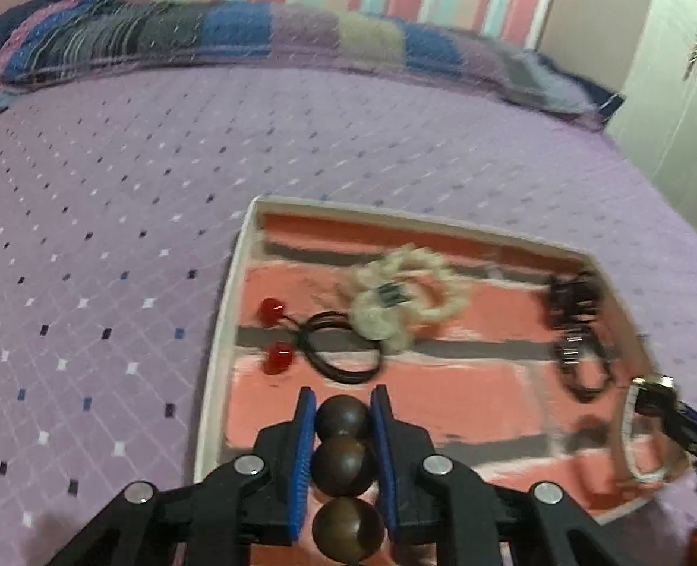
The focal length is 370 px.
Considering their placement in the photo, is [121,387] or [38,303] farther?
[38,303]

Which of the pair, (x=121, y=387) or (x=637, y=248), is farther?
(x=637, y=248)

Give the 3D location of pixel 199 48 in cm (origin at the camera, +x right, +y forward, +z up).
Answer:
(-33.0, 65.0, 53.3)

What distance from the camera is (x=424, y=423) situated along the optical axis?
0.628 feet

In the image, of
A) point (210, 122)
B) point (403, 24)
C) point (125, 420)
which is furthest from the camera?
point (403, 24)

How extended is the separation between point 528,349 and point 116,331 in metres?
0.286

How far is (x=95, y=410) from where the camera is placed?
15.8 cm

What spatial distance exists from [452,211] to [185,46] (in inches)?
28.33

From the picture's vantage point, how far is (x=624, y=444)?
0.509 ft

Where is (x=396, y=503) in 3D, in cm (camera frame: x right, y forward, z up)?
(1.0, 6.3, -4.4)

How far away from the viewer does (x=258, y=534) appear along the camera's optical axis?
5.8cm

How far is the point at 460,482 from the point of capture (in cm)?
6.5

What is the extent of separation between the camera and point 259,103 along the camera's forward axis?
50.6 cm

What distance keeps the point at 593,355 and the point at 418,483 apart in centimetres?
26.8

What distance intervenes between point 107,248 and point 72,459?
169mm

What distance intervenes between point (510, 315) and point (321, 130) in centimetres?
33.1

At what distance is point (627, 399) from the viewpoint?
0.552ft

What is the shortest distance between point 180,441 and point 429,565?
0.139 m

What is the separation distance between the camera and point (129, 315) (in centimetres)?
20.7

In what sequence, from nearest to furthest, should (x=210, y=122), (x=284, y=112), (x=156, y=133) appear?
(x=156, y=133) → (x=210, y=122) → (x=284, y=112)

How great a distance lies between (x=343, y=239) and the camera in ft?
0.931

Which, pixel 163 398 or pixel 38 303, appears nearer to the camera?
pixel 163 398

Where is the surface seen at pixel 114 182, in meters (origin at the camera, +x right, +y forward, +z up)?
(-0.238, 0.309, 0.106)
